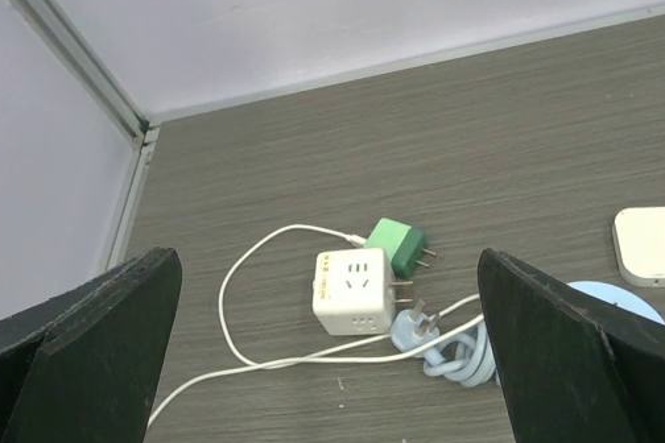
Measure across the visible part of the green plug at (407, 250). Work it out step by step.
Physical size ≈ 5.7 cm
Opposite edges: (377, 224), (426, 267)
Size in the image = √((426 - 377)² + (267 - 224)²) = 65 px
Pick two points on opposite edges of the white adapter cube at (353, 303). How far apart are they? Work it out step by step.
Physical size ≈ 7.1 cm
Opposite edges: (353, 249), (353, 335)
Size in the image = 335 - 249 = 86 px
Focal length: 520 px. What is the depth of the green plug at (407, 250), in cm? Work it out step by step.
Depth = focal length × physical size / size in the image = 520 × 5.7 / 65 = 45.6 cm
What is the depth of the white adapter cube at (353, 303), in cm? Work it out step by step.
Depth = focal length × physical size / size in the image = 520 × 7.1 / 86 = 42.9 cm
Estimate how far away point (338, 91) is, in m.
0.632
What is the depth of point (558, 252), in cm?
43.4
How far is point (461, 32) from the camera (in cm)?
63.1
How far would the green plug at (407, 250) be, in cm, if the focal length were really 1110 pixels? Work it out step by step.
Depth = focal length × physical size / size in the image = 1110 × 5.7 / 65 = 97.3 cm
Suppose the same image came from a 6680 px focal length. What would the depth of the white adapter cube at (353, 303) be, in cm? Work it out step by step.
Depth = focal length × physical size / size in the image = 6680 × 7.1 / 86 = 551.5 cm
